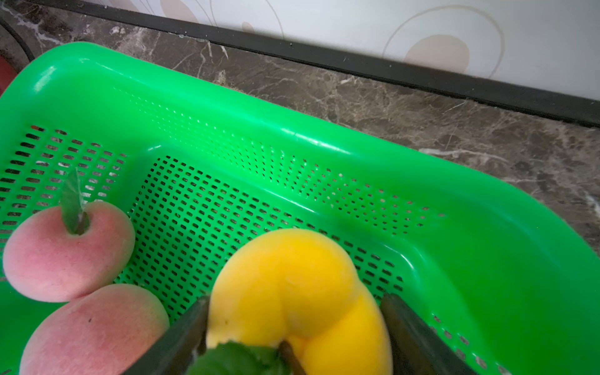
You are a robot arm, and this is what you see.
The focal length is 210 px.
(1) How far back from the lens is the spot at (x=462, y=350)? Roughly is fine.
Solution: Roughly 12 centimetres.
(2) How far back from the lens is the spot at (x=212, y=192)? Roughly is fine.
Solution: Roughly 21 centimetres.
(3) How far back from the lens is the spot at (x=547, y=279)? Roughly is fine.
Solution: Roughly 8 centimetres.
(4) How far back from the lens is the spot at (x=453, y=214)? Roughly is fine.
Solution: Roughly 10 centimetres.
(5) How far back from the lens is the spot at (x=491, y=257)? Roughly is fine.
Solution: Roughly 9 centimetres.
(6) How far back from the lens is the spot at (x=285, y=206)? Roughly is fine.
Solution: Roughly 19 centimetres.
